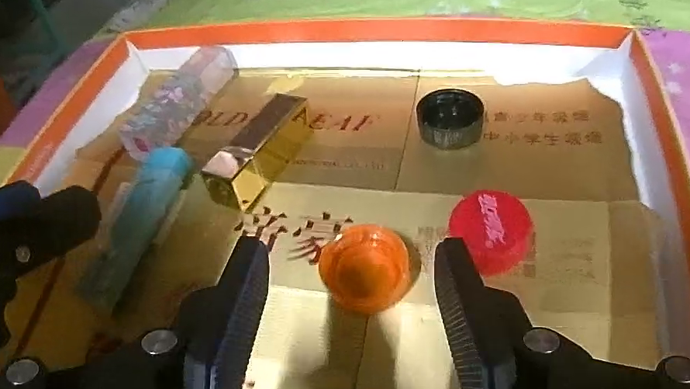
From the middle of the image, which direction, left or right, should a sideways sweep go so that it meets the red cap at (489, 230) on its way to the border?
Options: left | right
right
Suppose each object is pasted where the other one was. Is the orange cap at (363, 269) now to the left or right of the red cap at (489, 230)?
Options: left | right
right
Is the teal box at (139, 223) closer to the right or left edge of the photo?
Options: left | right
left
